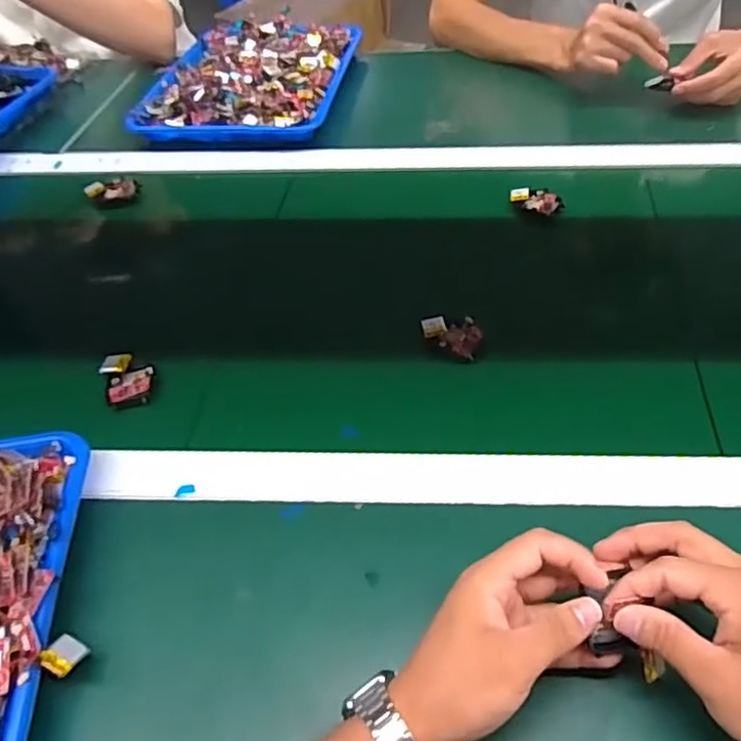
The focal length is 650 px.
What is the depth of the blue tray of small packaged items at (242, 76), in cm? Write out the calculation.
Endpoints: (126, 126), (359, 32)
Actual span ≈ 34.2 cm
Apparent span = √((359 − 126)² + (126 − 32)²) = 251 px
Depth = focal length × actual span / apparent span = 650 × 34.2 / 251 = 88.6 cm
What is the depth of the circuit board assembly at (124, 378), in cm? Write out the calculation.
Endpoints: (99, 375), (156, 375)
Actual span ≈ 4.8 cm
Apparent span = 156 − 99 = 57 px
Depth = focal length × actual span / apparent span = 650 × 4.8 / 57 = 54.7 cm
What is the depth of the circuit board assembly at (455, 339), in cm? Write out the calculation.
Endpoints: (422, 337), (483, 337)
Actual span ≈ 5.3 cm
Apparent span = 483 − 422 = 61 px
Depth = focal length × actual span / apparent span = 650 × 5.3 / 61 = 56.5 cm
